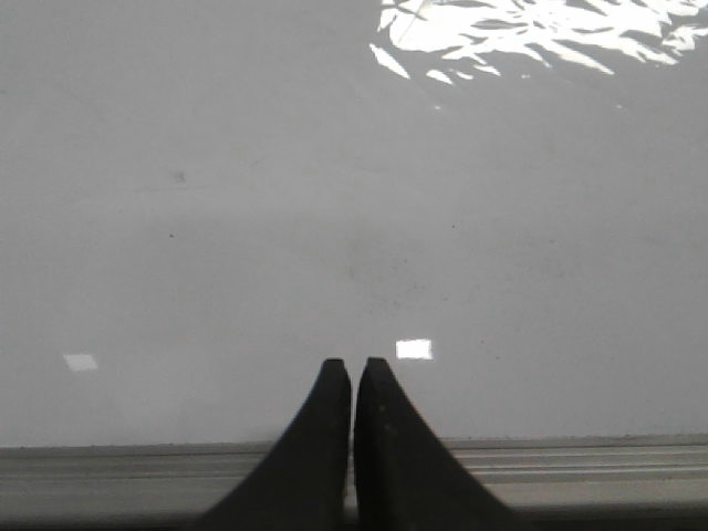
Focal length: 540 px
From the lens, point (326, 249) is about 161 mm away.
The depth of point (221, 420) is 149 mm.
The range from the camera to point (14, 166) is 166 mm.
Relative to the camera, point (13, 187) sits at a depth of 165 mm.
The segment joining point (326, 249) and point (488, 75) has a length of 75 mm.
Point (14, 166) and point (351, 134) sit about 102 mm from each other.
